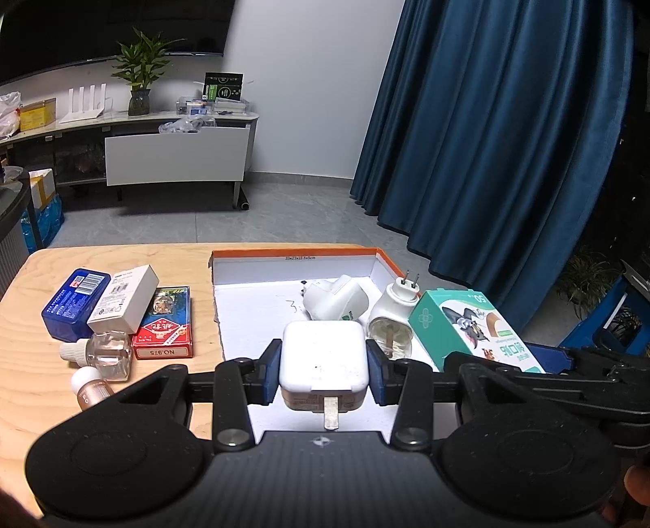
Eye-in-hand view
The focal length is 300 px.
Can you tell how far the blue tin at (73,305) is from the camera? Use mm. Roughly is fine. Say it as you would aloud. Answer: two hundred thirty-three millimetres
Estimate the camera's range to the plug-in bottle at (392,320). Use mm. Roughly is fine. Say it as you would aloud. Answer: three hundred eighteen millimetres
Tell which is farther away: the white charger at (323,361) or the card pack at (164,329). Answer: the card pack
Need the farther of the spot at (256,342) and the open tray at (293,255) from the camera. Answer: the open tray at (293,255)
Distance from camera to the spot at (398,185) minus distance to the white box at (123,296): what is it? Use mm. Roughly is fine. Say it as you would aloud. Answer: one thousand two hundred twenty-three millimetres
